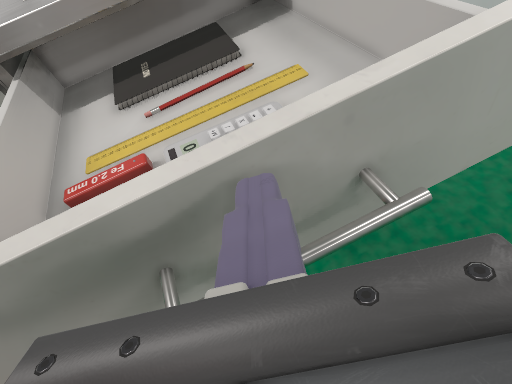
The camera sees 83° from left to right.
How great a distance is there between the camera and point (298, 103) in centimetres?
16.8

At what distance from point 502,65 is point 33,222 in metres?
0.435

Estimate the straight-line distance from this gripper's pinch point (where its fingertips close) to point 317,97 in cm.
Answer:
6.5

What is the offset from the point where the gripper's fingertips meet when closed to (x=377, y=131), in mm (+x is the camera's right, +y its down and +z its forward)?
(77, -39, 37)

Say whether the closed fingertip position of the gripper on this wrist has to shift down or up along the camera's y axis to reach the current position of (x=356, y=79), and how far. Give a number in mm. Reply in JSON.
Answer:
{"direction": "up", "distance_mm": 65}

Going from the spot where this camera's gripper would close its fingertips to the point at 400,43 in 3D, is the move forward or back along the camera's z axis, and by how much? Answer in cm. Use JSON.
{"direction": "forward", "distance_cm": 16.5}

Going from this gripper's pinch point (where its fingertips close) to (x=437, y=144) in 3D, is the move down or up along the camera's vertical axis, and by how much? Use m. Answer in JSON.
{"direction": "up", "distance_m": 0.037}

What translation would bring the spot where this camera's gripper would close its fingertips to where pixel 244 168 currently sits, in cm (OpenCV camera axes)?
(-0.9, -1.3, 1.5)

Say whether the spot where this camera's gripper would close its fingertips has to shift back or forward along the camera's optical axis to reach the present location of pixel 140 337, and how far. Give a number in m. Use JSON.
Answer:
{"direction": "back", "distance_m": 0.089}

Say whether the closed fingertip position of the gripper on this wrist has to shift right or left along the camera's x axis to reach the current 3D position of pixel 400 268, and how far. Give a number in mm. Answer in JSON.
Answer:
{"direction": "right", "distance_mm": 27}

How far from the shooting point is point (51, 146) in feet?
1.375

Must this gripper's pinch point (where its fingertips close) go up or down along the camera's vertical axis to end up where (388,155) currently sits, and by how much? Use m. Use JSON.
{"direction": "up", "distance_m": 0.027}

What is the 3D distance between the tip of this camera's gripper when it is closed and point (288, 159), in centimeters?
3.5

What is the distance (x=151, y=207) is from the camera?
0.528ft

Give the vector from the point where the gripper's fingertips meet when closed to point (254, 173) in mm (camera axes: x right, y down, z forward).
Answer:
(-3, -11, 21)

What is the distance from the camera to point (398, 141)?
20.5 centimetres

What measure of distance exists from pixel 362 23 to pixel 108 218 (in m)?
0.369

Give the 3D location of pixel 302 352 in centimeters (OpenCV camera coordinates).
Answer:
(0.8, 2.8, 5.0)

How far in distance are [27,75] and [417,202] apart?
0.558 meters

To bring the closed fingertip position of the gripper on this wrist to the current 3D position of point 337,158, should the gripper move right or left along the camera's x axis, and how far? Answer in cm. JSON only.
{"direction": "right", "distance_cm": 5.2}
